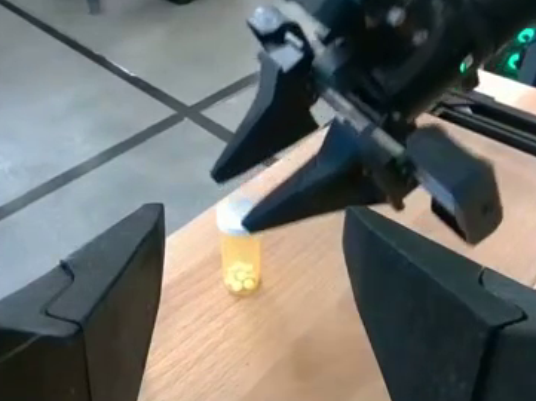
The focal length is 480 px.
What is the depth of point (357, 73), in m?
0.231
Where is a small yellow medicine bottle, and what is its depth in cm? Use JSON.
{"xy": [238, 242], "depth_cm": 27.7}
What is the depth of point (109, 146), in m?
2.101
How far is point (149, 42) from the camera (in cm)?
290.5
